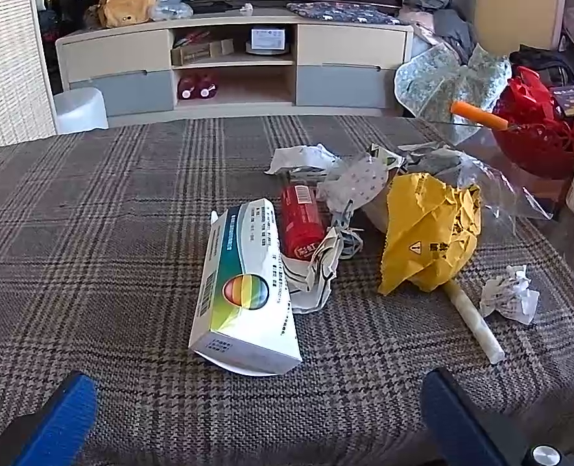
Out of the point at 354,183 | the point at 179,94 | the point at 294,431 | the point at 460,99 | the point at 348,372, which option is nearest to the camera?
the point at 294,431

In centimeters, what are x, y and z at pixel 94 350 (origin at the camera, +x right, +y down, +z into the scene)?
(-14.3, 8.6, 26.3)

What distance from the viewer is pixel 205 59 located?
156.1 cm

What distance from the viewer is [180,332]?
28.4 centimetres

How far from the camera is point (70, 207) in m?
0.42

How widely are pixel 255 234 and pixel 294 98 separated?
1.49 meters

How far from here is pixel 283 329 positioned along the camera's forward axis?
243 millimetres

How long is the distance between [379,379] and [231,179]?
0.988 ft

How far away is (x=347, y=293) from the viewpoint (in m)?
0.33

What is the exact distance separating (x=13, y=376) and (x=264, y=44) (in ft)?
5.14

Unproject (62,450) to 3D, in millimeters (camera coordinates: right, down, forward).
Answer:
(-57, 55, 79)

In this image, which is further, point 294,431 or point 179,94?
point 179,94

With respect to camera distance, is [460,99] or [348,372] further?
[460,99]

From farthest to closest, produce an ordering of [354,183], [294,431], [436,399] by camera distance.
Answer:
[354,183] > [294,431] > [436,399]

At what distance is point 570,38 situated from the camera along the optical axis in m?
1.47

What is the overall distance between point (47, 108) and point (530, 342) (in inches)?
53.54

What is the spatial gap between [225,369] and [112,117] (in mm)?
1608

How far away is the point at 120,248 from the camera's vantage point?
36.1 centimetres

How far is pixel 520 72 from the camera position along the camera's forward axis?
23.10 inches

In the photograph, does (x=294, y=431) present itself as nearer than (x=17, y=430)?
No

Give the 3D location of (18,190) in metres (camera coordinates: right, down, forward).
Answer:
(-0.366, -0.065, 0.457)

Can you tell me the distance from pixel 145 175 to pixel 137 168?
0.089ft

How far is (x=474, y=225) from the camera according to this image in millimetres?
326
